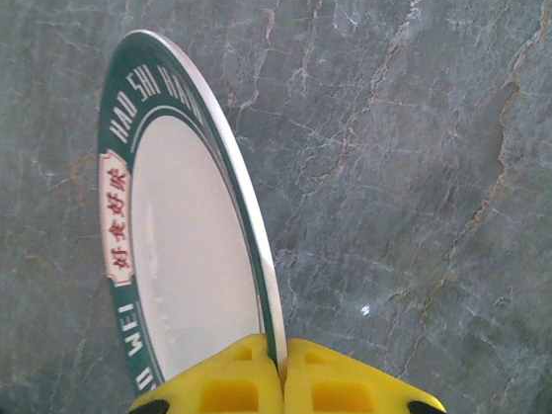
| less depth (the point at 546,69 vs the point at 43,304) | The point at 546,69 |
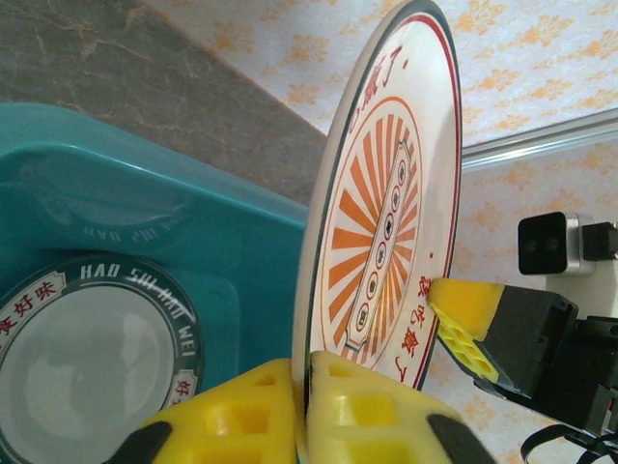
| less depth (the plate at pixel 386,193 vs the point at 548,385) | The plate at pixel 386,193 |
